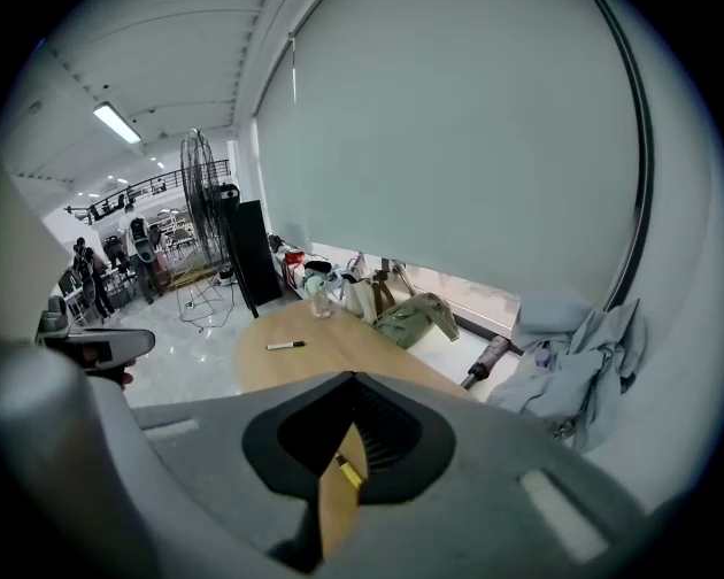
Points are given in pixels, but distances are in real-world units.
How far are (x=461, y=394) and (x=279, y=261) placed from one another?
192.4 cm

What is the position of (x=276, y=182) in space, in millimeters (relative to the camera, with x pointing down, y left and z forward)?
(-1195, 945, 1614)

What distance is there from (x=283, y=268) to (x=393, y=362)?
160.0cm

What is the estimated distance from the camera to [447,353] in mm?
593

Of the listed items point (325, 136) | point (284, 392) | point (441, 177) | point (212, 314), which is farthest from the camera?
point (212, 314)

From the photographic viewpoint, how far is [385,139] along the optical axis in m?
0.589

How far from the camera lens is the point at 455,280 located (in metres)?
0.834

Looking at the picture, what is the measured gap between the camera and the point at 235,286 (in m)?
2.155

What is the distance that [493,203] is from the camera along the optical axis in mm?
431

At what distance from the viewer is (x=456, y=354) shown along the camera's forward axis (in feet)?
1.911

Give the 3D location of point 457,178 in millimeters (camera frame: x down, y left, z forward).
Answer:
(-366, -321, 476)

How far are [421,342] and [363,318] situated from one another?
25.4cm

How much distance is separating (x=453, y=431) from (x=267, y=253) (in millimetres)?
1895

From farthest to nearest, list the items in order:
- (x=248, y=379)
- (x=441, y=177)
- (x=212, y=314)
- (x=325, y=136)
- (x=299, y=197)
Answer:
(x=212, y=314) > (x=299, y=197) > (x=325, y=136) > (x=441, y=177) > (x=248, y=379)

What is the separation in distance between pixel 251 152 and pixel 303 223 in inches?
81.61

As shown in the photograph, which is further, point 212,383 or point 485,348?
point 212,383

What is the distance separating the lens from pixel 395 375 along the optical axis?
1.564 ft

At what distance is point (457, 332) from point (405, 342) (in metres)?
0.220

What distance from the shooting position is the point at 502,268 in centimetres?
48.3

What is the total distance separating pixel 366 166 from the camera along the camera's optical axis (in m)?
0.718

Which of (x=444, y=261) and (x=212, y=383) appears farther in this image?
(x=212, y=383)

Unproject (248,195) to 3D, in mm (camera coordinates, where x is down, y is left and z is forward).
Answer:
(-1781, 2142, 2682)

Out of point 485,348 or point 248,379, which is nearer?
point 248,379
